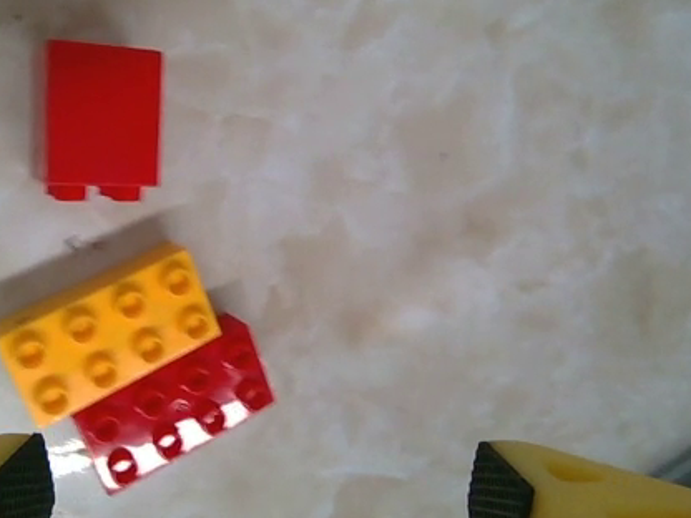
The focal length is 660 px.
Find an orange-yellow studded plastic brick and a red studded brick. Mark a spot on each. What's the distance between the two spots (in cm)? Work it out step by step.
Orange-yellow studded plastic brick: at (105, 331), depth ≈ 19.9 cm
Red studded brick: at (176, 404), depth ≈ 21.2 cm
Gap across the image ≈ 3.3 cm
Depth gap = 21.2 - 19.9 = 1.3 cm
Straight-line distance = sqrt(gap across the image^2 + depth gap^2) = sqrt(3.3^2 + 1.3^2) = 3.5 cm
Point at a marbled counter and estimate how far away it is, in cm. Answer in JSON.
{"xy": [484, 243], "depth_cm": 28.8}
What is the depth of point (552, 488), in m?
0.074
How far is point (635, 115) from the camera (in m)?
0.320
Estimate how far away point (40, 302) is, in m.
0.205
